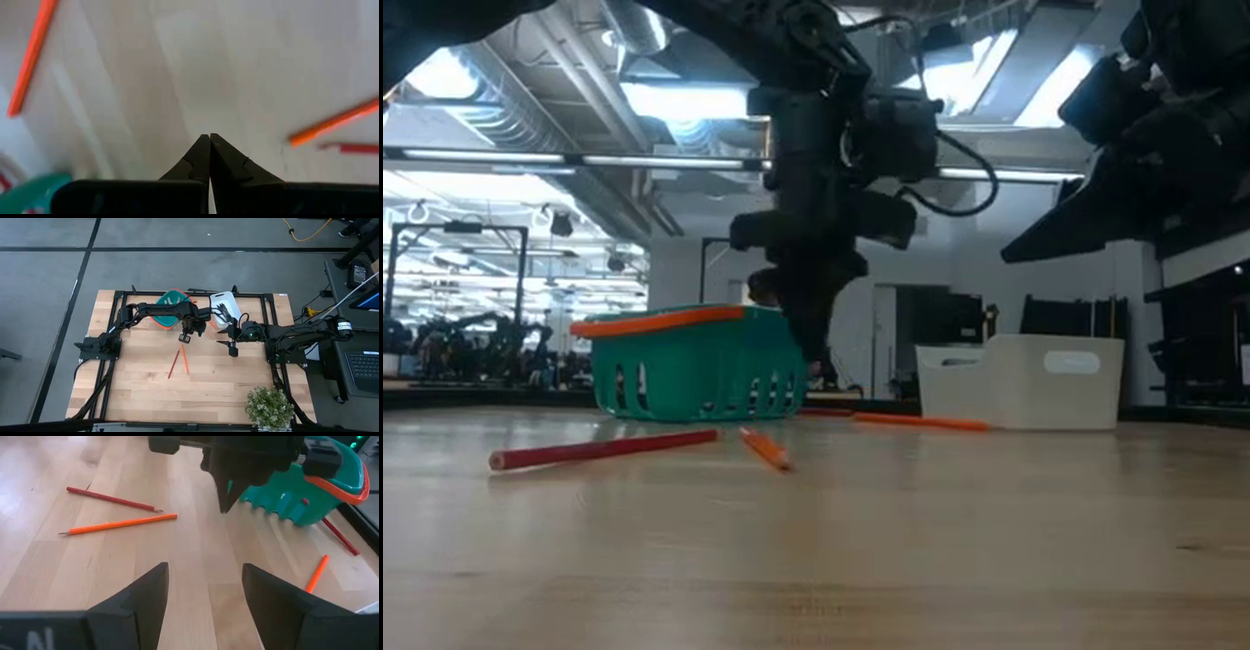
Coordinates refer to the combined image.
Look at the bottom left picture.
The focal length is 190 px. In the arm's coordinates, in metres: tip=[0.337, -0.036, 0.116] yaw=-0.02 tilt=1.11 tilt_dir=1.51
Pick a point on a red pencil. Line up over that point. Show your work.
Red pencil: at (339, 535)
Spot straight below the gripper: (188, 643)
Gap right in the image: about 0.253 m
Gap up in the image: about 0.169 m
Image right, in the arm's axes = (cos(yaw), sin(yaw)) = (cos(-0.02), sin(-0.02)) = (1.000, -0.020)
Image up, in the arm's axes = (-sin(yaw), cos(yaw)) = (0.020, 1.000)
Move = gap right * image right + gap up * image up = 0.253 * (1.000, -0.020) + 0.169 * (0.020, 1.000) = (0.256, 0.164) m
Target = tip + move = (0.337, -0.036) + (0.256, 0.164) = (0.593, 0.128) m
Length of the move = sqrt(0.256^2 + 0.164^2) = 0.304 m
Lined up to begin with (within 0.02 m)? 0.304 >= 0.02, so no
